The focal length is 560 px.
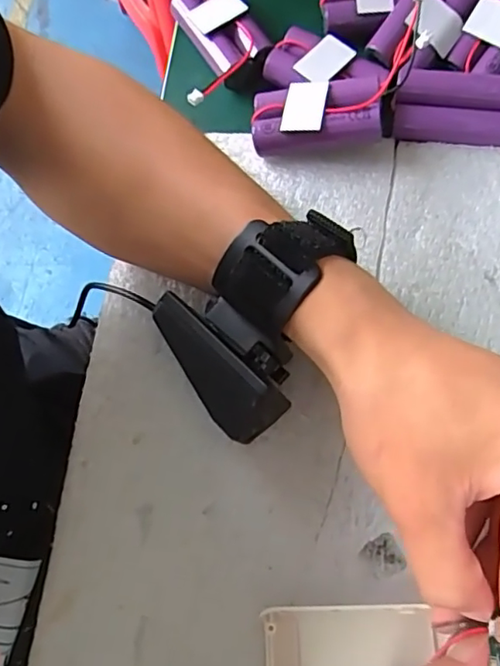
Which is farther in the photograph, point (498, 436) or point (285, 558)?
point (285, 558)

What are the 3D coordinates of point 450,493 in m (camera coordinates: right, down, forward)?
(0.064, 0.051, 0.172)

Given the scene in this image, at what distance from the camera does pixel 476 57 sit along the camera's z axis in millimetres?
305

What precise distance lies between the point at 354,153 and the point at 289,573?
8.18 inches

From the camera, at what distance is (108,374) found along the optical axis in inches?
10.89

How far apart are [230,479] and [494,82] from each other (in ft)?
0.796

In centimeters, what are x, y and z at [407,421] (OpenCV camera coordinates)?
(5.1, 2.9, 17.7)

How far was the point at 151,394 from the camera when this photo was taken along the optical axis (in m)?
0.269

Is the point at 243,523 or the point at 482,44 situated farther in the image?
the point at 482,44

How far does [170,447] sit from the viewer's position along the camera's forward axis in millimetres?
258

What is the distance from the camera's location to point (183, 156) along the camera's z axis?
0.824ft

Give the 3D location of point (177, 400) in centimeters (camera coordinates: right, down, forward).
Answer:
(-3.3, 3.2, 26.7)

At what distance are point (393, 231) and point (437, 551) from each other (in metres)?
0.162

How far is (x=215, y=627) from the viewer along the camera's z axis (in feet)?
0.762

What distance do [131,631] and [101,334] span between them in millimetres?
136

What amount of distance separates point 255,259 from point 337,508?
4.57 inches

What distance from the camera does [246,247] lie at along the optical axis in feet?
0.694

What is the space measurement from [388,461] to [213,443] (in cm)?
9.8

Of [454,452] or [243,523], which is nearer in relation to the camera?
[454,452]

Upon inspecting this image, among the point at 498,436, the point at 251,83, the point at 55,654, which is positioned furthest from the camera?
the point at 251,83

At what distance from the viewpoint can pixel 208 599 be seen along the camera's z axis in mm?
236

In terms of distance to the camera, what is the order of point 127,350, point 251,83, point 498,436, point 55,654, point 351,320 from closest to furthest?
1. point 498,436
2. point 351,320
3. point 55,654
4. point 127,350
5. point 251,83

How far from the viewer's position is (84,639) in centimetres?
23.4
